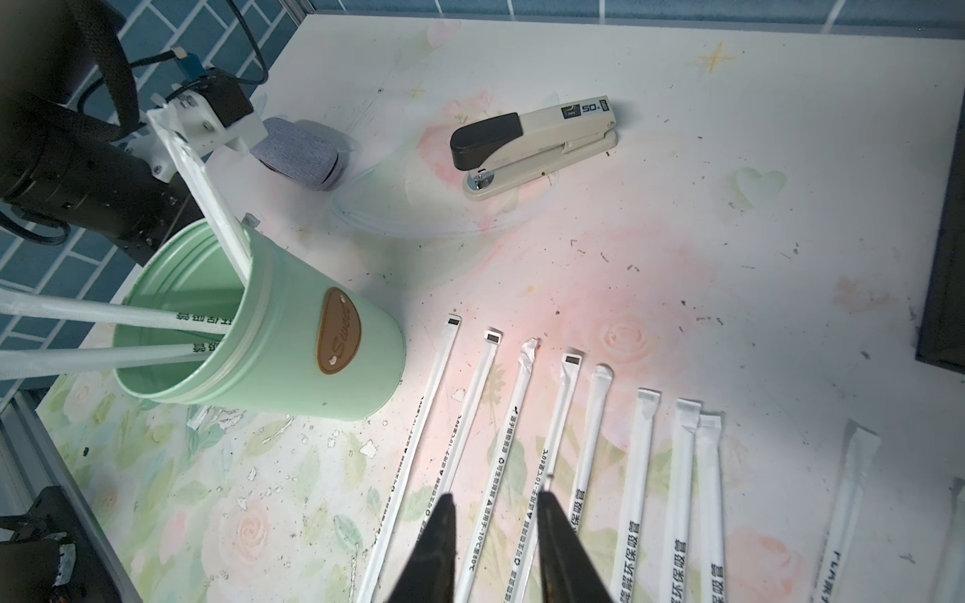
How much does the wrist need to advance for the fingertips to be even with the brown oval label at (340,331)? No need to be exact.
14 cm.
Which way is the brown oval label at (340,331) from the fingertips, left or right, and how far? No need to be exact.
Left: 11 cm.
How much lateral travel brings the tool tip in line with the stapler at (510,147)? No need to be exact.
Right: 2 cm.
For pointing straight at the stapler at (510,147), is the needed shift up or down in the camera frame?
Up.
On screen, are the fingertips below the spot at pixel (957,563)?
No.
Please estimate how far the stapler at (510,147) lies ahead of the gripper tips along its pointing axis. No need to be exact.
27 cm.
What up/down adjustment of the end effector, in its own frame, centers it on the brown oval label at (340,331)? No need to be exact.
Down: 3 cm.
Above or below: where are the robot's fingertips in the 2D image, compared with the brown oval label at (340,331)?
Below.
